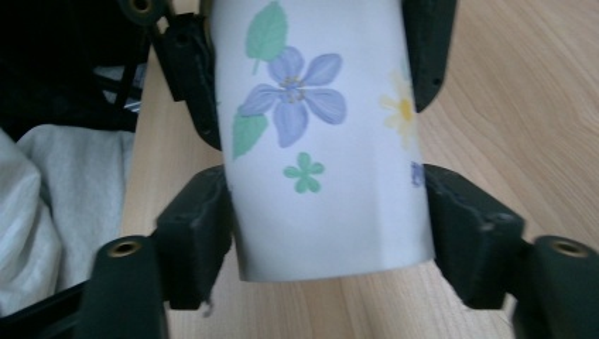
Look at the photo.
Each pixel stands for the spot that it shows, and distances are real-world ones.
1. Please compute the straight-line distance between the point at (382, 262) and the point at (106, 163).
approx 26.6 cm
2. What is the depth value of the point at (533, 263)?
Estimated at 6.2 cm.
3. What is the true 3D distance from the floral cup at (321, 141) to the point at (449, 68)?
I'd say 21.0 cm.
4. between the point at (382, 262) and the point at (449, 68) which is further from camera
It would be the point at (449, 68).
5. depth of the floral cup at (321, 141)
It's about 6.7 cm away.
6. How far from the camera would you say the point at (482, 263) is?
Roughly 6.7 cm from the viewpoint.
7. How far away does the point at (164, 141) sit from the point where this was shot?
It's about 24.2 cm away.
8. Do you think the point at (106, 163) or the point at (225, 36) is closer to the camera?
Looks like the point at (225, 36).
